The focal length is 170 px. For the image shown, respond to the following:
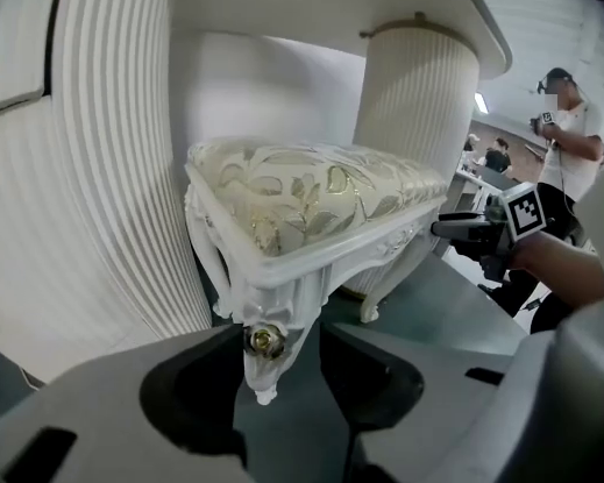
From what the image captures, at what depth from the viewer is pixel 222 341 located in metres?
0.07

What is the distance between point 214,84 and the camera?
328 millimetres

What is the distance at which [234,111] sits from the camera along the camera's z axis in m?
0.40

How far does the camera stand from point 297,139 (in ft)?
1.87

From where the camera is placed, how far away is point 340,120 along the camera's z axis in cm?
59.5

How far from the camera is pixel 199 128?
0.37m

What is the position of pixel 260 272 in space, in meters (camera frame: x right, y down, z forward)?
(-0.022, 0.017, 0.091)

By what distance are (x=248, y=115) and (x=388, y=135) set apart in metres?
0.38

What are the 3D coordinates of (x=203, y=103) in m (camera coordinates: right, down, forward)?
(-0.248, -0.363, 0.341)

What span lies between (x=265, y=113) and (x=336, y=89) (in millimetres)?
298

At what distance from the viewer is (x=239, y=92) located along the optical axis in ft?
1.24

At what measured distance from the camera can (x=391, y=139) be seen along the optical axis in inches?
13.66

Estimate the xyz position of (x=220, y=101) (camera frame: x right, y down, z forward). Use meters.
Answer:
(-0.209, -0.377, 0.364)

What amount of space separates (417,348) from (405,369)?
14 millimetres

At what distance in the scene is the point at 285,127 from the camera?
520 mm
